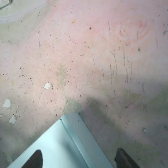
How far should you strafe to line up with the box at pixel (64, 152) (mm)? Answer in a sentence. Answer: Measured left/right from the fingertips, the box at pixel (64, 152) sits 12mm to the left.
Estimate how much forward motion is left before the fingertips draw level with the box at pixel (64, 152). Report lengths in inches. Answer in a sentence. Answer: Looking down the gripper's axis, the fingertips are behind the box at pixel (64, 152) by 0.4in.
